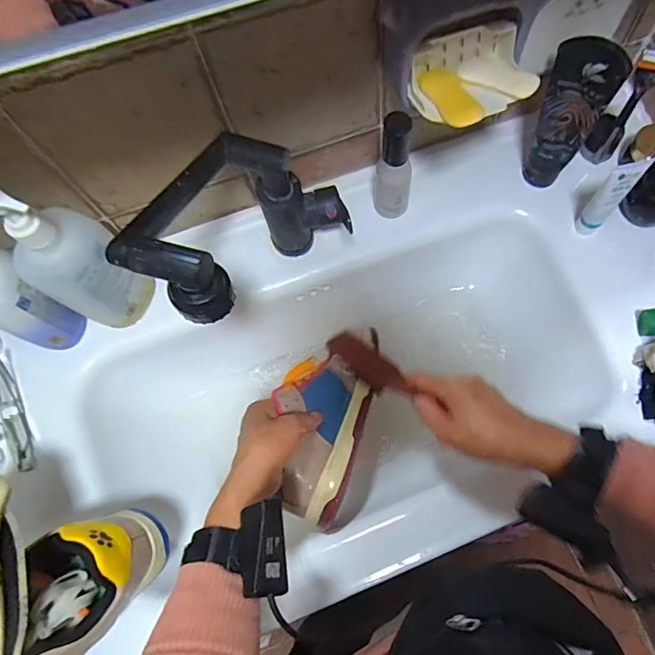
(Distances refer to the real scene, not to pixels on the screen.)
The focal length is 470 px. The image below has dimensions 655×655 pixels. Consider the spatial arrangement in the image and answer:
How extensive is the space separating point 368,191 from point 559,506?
441 mm

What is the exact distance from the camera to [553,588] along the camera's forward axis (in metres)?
0.381

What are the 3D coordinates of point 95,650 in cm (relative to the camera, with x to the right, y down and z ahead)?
(-24.1, 34.2, 49.2)

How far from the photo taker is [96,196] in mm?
544

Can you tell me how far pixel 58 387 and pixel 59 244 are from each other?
194mm

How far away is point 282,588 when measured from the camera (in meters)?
0.347

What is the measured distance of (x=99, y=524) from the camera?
447mm

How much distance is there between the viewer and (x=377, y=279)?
2.329ft

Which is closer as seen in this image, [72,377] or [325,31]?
[325,31]

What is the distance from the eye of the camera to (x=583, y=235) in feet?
1.910

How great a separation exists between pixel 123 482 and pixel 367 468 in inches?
11.58

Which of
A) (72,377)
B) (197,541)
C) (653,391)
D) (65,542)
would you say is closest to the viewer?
(197,541)

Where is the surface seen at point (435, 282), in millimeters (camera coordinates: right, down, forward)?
(162, -63, 688)

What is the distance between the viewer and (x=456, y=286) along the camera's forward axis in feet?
2.215

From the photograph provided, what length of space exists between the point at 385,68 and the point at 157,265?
32.3 cm

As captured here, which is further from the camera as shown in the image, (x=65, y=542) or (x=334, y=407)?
(x=334, y=407)

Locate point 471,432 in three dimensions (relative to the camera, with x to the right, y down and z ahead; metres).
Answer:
(0.134, 0.098, 0.411)

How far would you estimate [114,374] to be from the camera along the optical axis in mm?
606

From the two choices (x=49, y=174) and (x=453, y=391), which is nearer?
(x=453, y=391)

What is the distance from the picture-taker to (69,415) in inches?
22.55

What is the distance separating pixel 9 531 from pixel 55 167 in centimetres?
32.8

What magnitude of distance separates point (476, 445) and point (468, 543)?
13.6cm

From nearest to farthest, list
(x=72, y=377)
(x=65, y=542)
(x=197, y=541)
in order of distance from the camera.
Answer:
1. (x=197, y=541)
2. (x=65, y=542)
3. (x=72, y=377)
